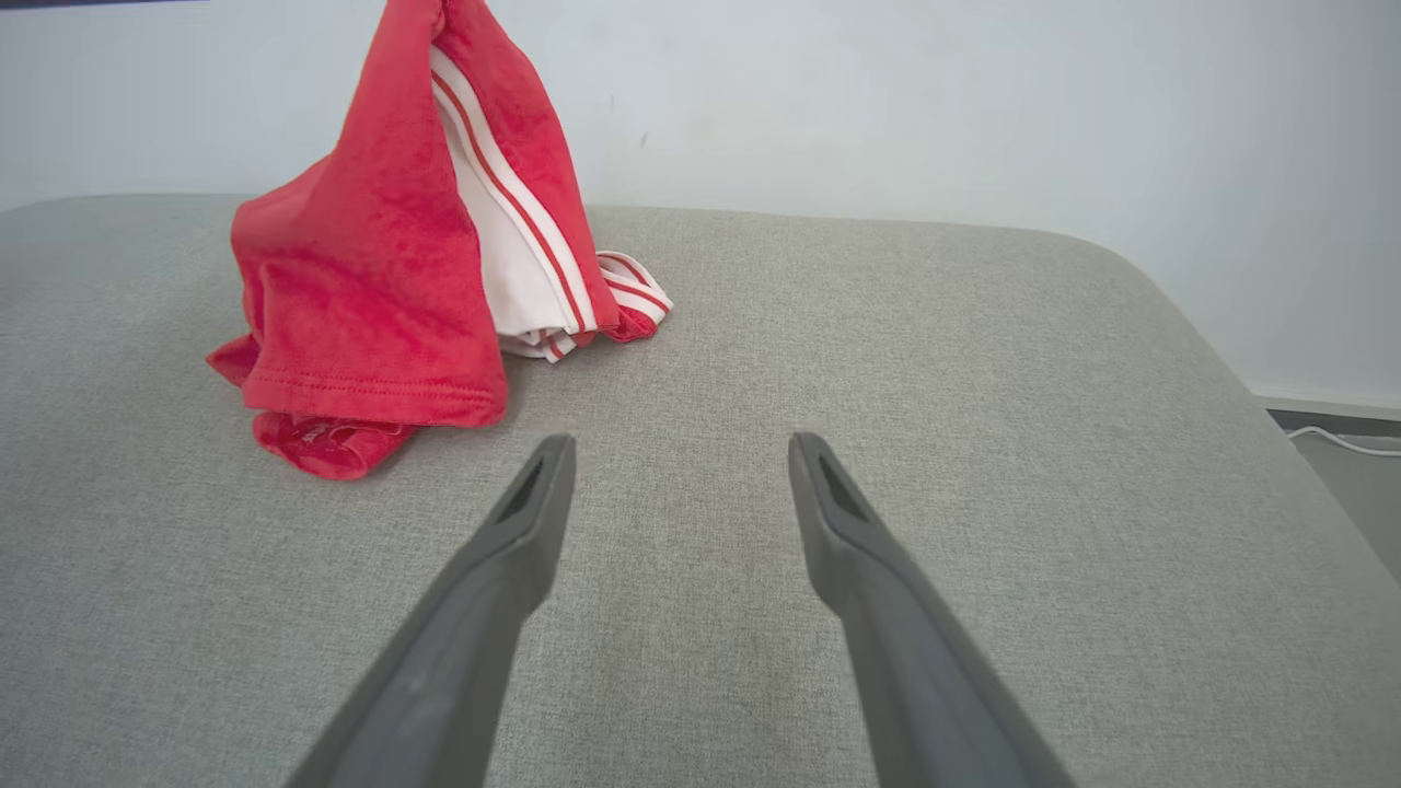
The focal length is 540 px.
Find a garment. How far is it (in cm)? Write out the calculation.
Position in the image: (361, 296)
Edge pixels: (248, 327), (565, 141)
Size in pixels = sqrt((565 - 248)^2 + (327 - 141)^2) = 368 px
Real size: about 16.6 cm
Depth = focal length * real size / size in pixels = 540 * 16.6 / 368 = 24.4 cm
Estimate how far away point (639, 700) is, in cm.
18.7
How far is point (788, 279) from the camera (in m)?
0.35
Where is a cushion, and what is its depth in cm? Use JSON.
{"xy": [931, 349], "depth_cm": 30.7}
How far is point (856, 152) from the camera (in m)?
0.54
